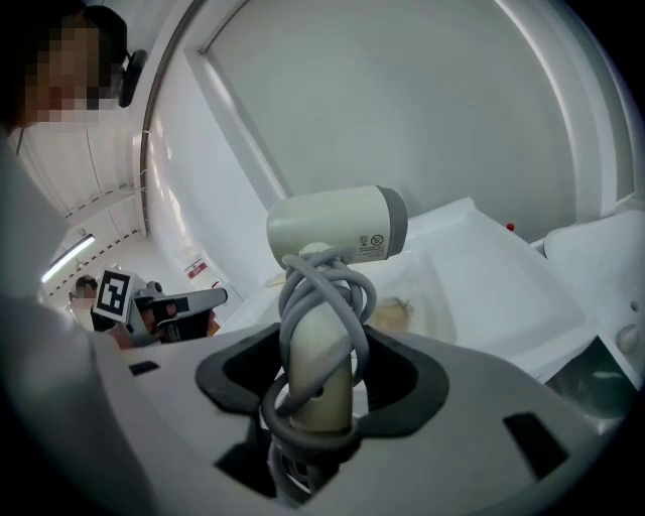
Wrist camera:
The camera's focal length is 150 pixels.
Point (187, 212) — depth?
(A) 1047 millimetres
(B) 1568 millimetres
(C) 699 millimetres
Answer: A
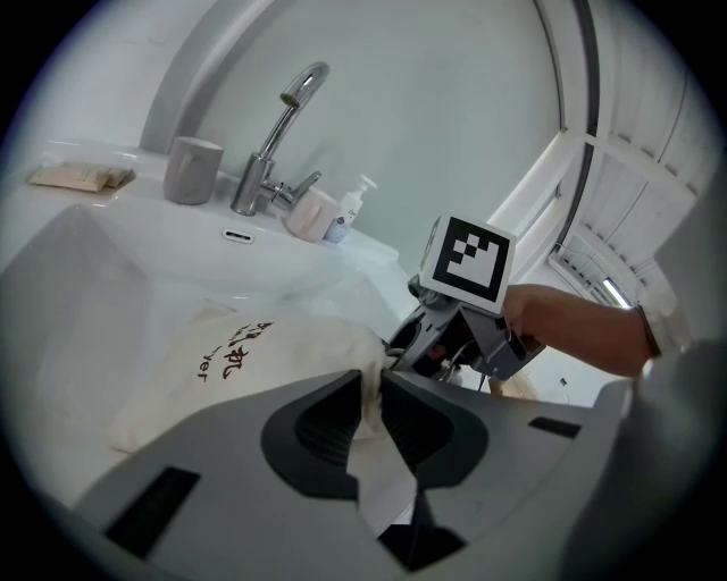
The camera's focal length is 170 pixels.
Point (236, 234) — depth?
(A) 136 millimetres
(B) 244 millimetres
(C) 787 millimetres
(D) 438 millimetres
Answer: B
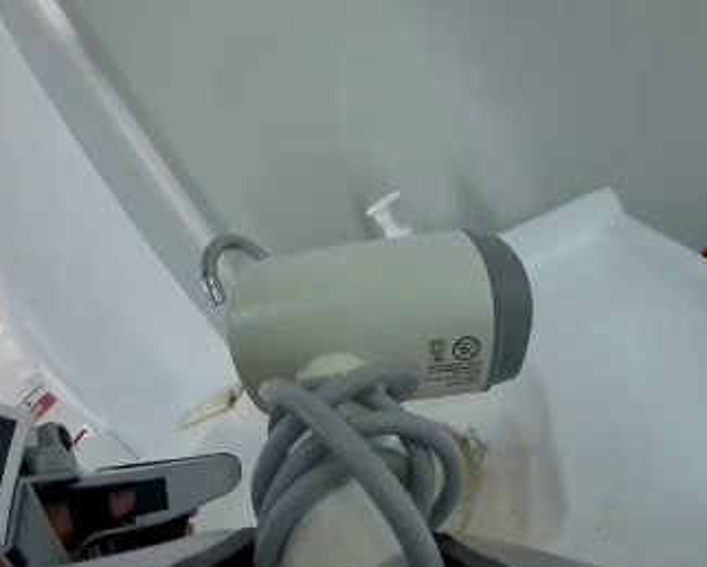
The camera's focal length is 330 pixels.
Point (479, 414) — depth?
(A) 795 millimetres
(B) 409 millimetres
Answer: B
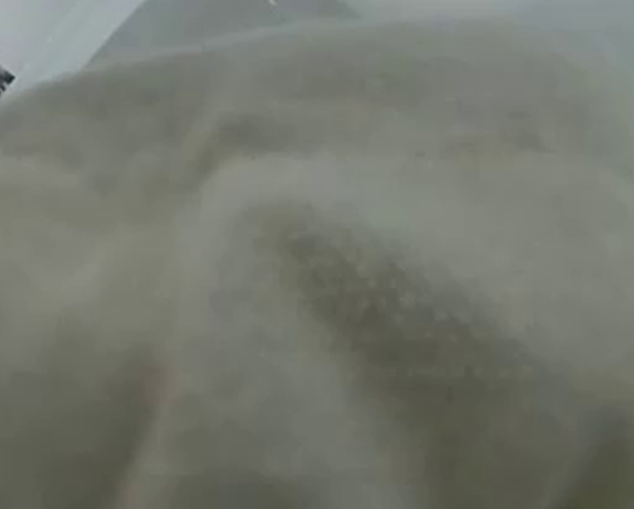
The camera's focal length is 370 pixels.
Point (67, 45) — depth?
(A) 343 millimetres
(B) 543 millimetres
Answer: A
